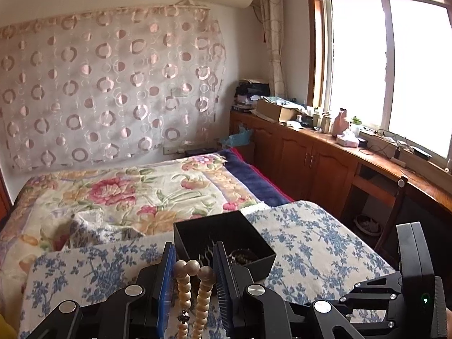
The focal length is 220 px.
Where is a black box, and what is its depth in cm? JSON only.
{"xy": [231, 228], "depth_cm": 41.0}
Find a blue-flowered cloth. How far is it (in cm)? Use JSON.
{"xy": [321, 259], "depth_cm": 36.4}
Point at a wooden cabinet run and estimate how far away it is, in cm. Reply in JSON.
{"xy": [307, 167], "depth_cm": 151.1}
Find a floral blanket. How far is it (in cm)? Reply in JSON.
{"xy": [142, 201], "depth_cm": 108.3}
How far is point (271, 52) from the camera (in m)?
1.782
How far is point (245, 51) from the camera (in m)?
2.010
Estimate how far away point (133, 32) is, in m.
1.542
